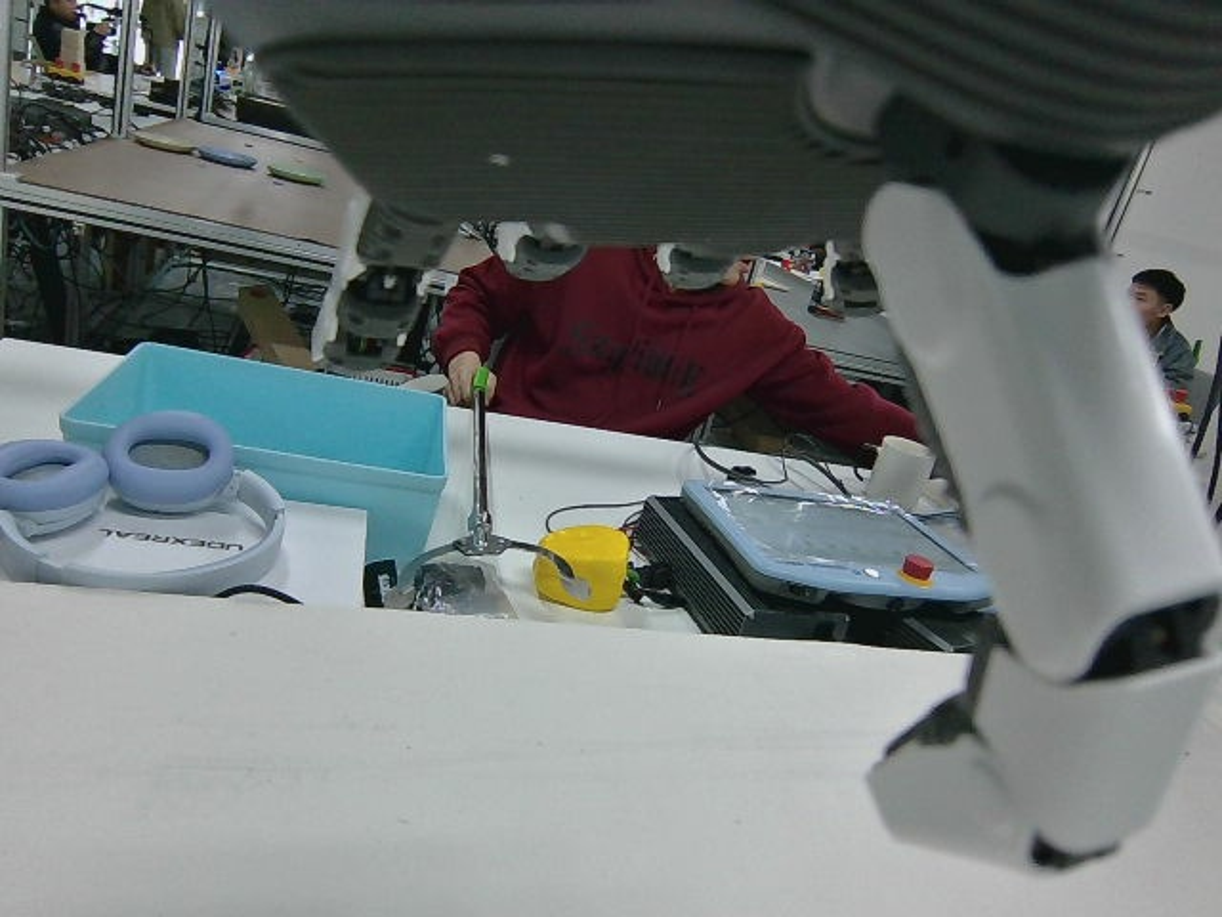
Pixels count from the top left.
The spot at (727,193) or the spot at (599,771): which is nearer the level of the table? the spot at (599,771)
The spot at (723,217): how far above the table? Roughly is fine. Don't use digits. thirty-four centimetres
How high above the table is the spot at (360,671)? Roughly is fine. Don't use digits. zero centimetres
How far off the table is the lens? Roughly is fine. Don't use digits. thirty-five centimetres
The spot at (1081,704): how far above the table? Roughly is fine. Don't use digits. twenty-eight centimetres
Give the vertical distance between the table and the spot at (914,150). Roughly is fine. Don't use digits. thirty-six centimetres
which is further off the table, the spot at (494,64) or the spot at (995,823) the spot at (494,64)
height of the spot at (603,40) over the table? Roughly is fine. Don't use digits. thirty-six centimetres
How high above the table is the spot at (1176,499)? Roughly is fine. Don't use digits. thirty-two centimetres
